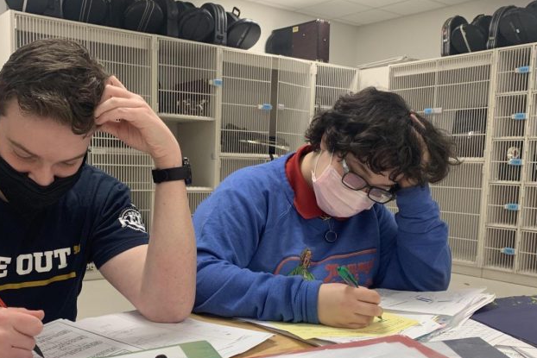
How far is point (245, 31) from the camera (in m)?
4.297
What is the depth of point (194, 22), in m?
4.008
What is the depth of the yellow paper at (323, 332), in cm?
100.9
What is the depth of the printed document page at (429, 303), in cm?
120.0
